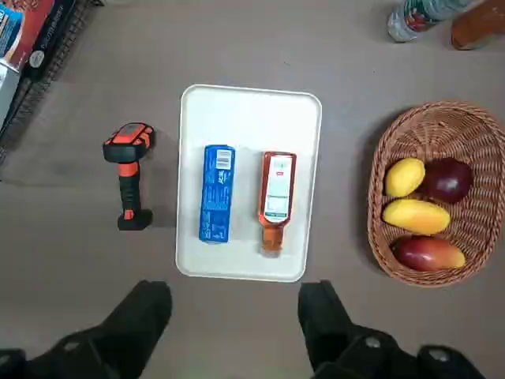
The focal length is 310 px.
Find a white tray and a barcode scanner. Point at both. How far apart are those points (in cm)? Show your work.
White tray: at (256, 121), depth ≈ 58.0 cm
Barcode scanner: at (130, 142), depth ≈ 50.3 cm
Difference across the image ≈ 21.5 cm
Depth difference = 58.0 − 50.3 = 7.7 cm
Straight-line distance = √(difference across the image² + depth difference²) = √(21.5² + 7.7²) = 22.8 cm
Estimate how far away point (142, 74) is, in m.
0.565
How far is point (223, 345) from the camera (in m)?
0.655
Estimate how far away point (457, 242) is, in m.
0.604
